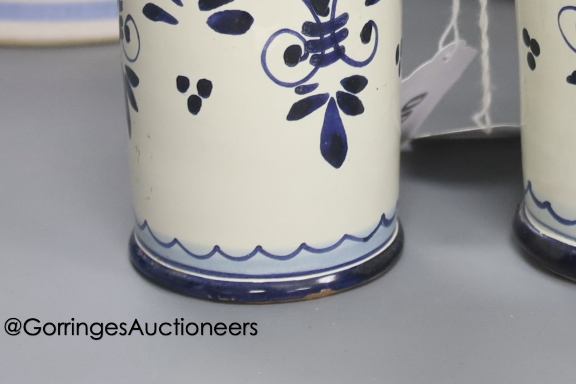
the paper price tag @ (432, 84) depth (from camera) - 69.7 centimetres
